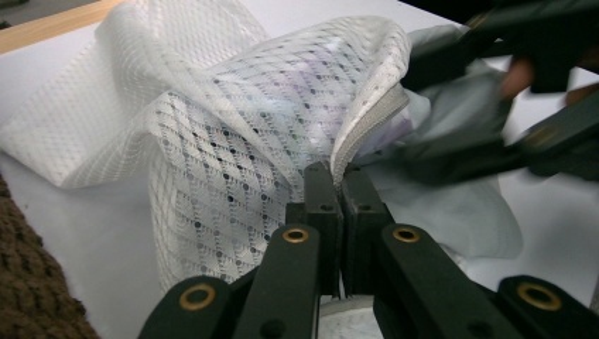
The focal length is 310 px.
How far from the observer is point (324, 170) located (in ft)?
0.328

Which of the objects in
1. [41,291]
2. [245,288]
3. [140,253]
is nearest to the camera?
[245,288]

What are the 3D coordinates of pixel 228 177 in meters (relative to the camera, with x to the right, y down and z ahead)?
(-0.025, 0.003, 0.107)

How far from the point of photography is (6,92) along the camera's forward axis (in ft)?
0.881

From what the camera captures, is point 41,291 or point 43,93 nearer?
point 41,291

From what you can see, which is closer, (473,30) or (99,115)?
(473,30)

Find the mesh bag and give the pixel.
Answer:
(283, 106)

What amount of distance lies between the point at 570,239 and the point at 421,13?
31.8 centimetres

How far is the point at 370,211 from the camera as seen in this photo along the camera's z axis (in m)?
0.075

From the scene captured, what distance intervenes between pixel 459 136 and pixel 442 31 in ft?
0.166

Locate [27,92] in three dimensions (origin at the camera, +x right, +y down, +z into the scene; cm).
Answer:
(-24.1, -6.8, 26.9)

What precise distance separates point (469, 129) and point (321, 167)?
0.068 metres

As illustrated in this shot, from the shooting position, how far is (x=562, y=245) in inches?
7.67

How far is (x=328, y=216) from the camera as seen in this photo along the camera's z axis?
2.99 inches

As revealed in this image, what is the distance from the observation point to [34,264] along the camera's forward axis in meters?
0.156

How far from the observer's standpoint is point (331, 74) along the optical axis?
0.390ft

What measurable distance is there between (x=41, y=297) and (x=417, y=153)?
178 mm

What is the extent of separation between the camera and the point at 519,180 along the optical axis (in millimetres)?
225
